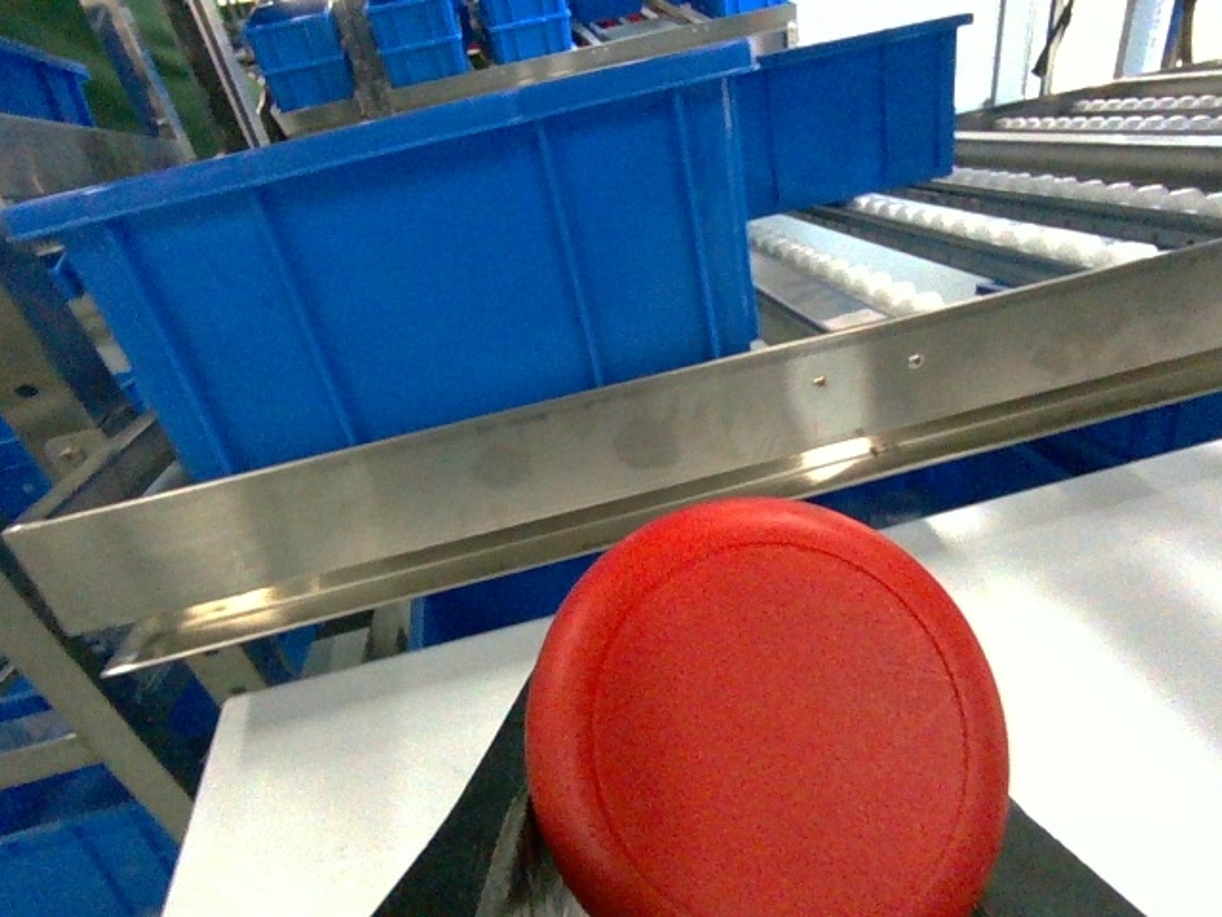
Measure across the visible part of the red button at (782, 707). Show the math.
Actual size: about 4.0 cm
Edges: (527, 707), (1001, 707)
Size in the image = 1001 - 527 = 474 px
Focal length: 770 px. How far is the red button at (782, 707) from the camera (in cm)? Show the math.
Distance = focal length * actual size / size in the image = 770 * 4.0 / 474 = 6.5 cm
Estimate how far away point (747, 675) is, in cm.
6.4
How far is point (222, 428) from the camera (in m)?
0.40
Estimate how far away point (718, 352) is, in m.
0.42
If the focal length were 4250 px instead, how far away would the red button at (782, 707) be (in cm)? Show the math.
Distance = focal length * actual size / size in the image = 4250 * 4.0 / 474 = 35.9 cm
